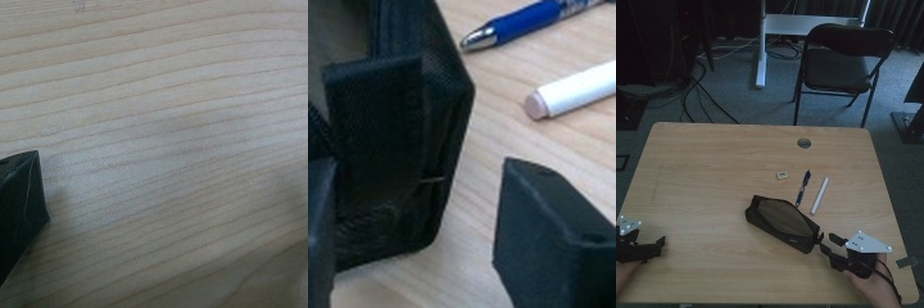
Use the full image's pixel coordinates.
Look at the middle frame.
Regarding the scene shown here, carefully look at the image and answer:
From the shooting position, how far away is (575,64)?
0.24 meters

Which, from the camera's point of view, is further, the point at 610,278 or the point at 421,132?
the point at 421,132

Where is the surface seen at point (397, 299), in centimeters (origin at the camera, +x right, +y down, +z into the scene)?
(-1.9, 4.4, 15.0)

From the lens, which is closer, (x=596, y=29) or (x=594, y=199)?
(x=594, y=199)

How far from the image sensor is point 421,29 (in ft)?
0.39

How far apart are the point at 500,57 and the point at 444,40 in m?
0.12

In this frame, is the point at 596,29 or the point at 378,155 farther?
the point at 596,29

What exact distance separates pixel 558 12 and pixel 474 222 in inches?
5.11

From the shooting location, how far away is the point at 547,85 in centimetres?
20.9

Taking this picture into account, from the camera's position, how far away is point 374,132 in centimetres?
9.6

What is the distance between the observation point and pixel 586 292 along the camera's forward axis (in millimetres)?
77

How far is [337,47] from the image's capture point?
0.23m

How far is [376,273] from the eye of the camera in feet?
0.51

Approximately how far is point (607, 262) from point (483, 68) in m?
0.17

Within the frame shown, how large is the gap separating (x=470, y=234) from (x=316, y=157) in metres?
0.08

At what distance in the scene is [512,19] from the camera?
0.802 feet

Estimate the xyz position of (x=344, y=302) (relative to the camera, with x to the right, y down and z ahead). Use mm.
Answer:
(-35, 45, 147)
